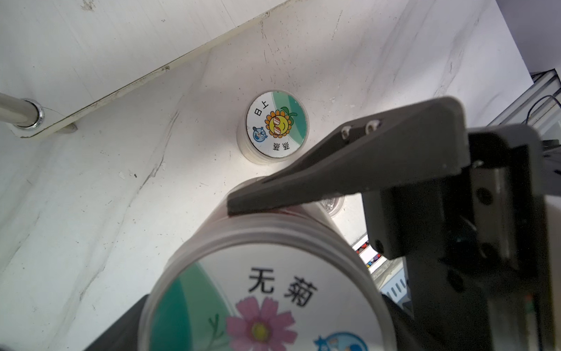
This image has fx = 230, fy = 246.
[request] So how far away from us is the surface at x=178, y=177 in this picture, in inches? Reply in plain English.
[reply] It's 13.1 in away.
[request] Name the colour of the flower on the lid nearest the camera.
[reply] Pink with a yellow centre
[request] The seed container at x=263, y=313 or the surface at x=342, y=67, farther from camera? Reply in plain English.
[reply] The surface at x=342, y=67, I'd say.
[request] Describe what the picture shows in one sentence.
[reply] A dark gripper is at a round container with a flower on its lid, above a white marbled surface where another round container with a sunflower picture stands.
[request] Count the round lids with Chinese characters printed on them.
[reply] There are two such lids.
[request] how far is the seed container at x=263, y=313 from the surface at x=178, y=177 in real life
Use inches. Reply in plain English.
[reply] Just about 11.9 in.
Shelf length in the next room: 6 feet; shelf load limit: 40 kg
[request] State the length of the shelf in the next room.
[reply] 6 feet
